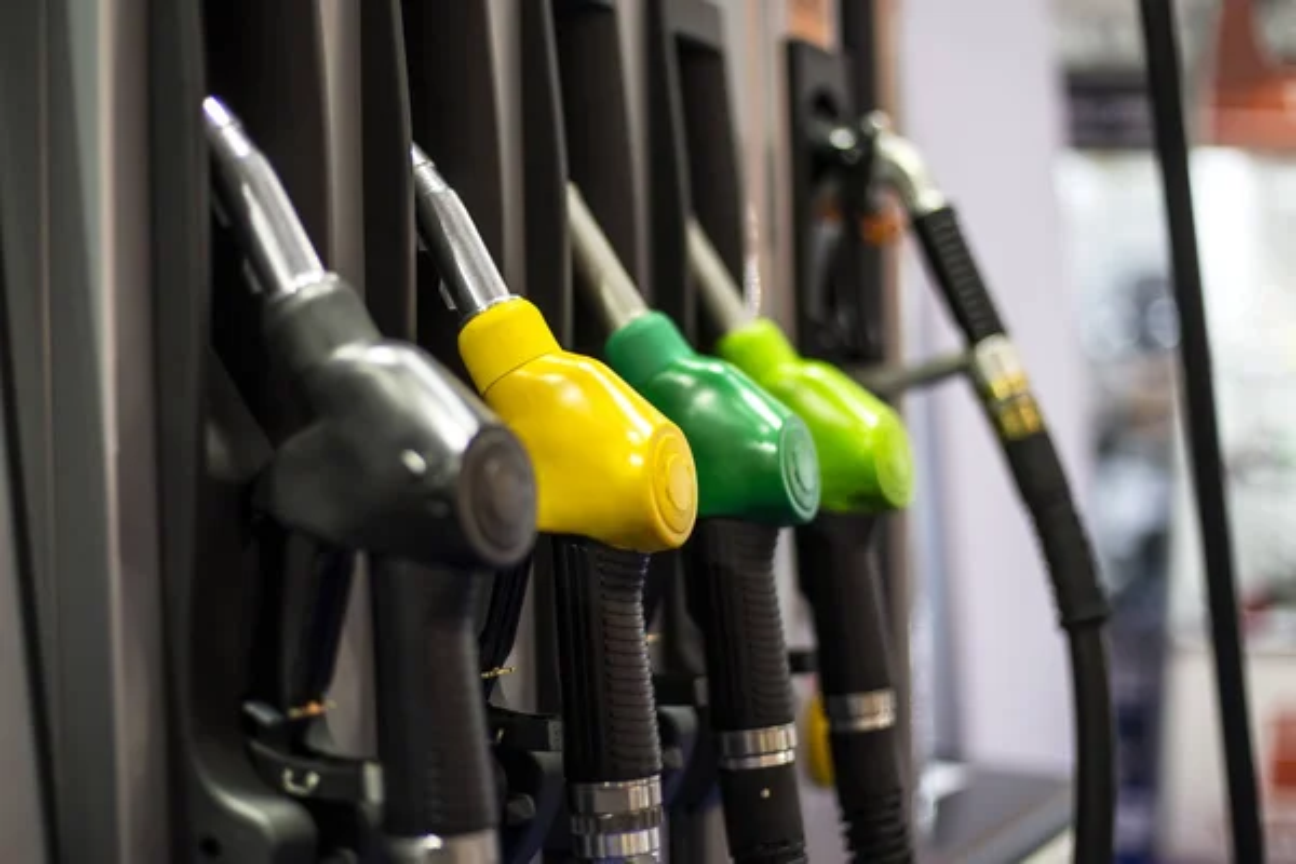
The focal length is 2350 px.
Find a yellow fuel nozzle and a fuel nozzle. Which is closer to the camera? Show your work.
Yellow fuel nozzle: at (560, 398), depth ≈ 119.9 cm
Fuel nozzle: at (834, 554), depth ≈ 150.7 cm
Compare the depths: 119.9 < 150.7
Answer: yellow fuel nozzle
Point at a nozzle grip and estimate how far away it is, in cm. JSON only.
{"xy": [430, 703], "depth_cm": 108.5}
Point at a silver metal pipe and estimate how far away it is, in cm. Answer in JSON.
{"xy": [260, 208], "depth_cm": 115.4}
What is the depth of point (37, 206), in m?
1.192
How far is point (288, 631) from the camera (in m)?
1.193
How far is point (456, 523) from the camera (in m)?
1.048
